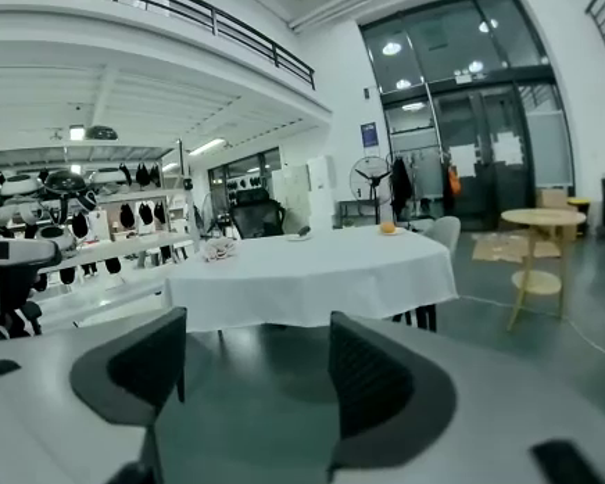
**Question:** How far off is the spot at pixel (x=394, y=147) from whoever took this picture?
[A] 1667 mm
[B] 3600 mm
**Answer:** B

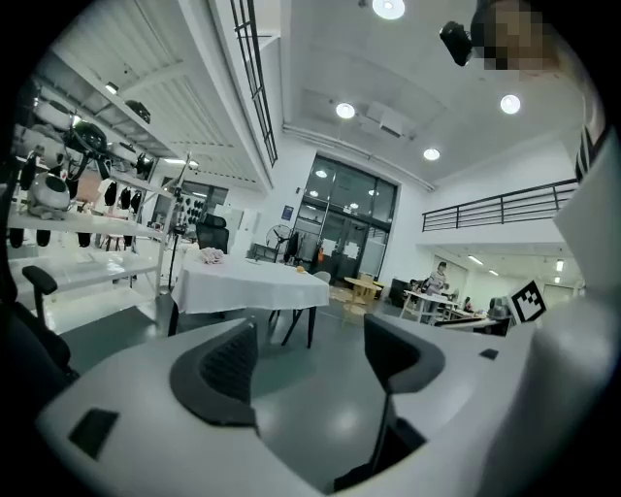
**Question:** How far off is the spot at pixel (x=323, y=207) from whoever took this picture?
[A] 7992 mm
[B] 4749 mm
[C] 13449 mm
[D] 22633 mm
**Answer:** B

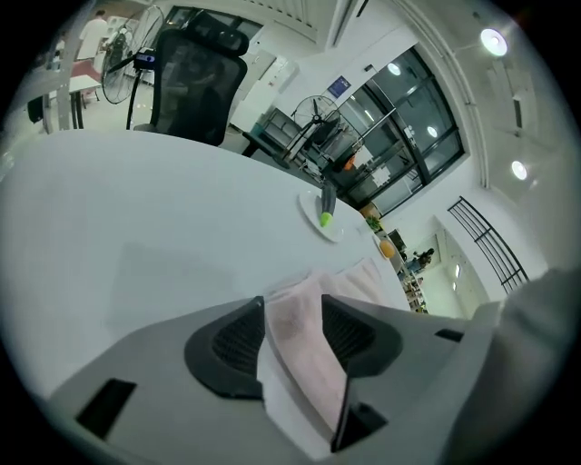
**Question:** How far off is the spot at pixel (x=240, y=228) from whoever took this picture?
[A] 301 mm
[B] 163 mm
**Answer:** B

